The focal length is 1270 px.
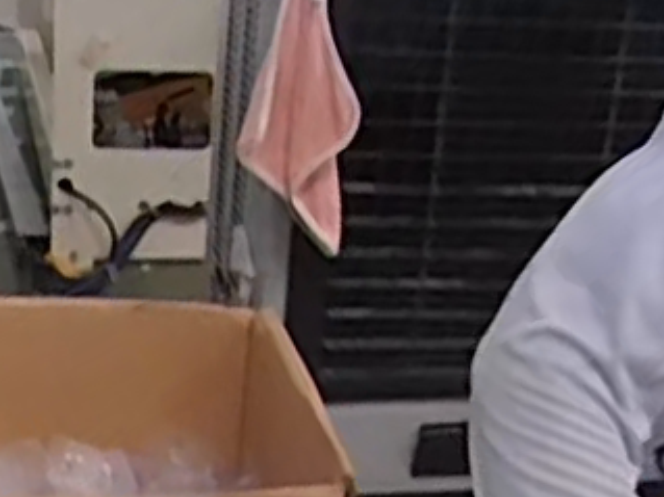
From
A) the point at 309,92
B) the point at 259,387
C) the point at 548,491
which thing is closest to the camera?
the point at 548,491

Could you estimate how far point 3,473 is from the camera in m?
1.299

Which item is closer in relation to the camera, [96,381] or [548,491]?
[548,491]

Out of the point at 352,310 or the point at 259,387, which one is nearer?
the point at 259,387

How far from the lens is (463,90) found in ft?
5.801

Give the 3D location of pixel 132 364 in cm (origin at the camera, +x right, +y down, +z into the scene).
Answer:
(-21.4, 12.5, 135.2)

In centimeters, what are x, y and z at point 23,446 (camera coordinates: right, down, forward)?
(-32.4, 20.8, 132.3)

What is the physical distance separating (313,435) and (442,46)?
743 mm

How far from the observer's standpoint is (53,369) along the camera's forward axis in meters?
1.344

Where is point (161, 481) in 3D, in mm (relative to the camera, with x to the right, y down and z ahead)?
(-185, 253, 1377)

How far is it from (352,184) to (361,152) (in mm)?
47

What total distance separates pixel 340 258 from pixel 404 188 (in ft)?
0.441

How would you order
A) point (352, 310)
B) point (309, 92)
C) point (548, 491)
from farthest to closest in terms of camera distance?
point (352, 310) → point (309, 92) → point (548, 491)

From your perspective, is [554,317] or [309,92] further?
[309,92]

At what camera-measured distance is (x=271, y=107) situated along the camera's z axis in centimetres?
165.6

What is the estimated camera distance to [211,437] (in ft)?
4.504

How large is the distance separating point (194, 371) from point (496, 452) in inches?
26.78

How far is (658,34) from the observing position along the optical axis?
1828 mm

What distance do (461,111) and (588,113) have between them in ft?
0.655

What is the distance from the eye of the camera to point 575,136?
1857mm

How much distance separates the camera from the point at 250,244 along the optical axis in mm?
1846

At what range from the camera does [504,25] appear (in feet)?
5.758

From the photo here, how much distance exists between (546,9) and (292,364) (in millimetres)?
773
